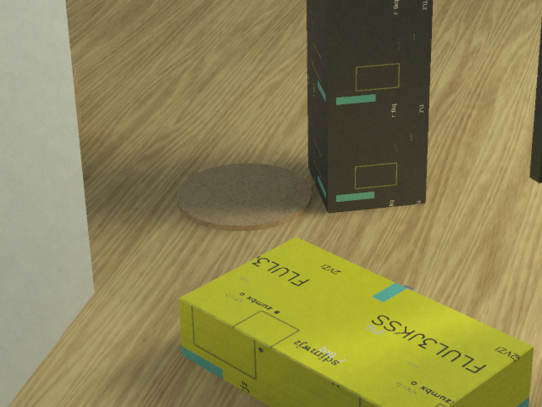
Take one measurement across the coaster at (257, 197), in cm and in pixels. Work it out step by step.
True size: about 9.1 cm
Edge pixels: (177, 197), (311, 197)
Size in pixels = 311 - 177 = 134 px
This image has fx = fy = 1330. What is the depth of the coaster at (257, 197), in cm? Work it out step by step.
Distance from the camera = focal length * true size / size in pixels = 1330 * 9.1 / 134 = 90.3 cm
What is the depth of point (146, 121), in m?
1.020
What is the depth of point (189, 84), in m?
1.083
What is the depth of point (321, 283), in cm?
73.0
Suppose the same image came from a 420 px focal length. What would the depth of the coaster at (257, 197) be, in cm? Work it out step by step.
Distance from the camera = focal length * true size / size in pixels = 420 * 9.1 / 134 = 28.5 cm
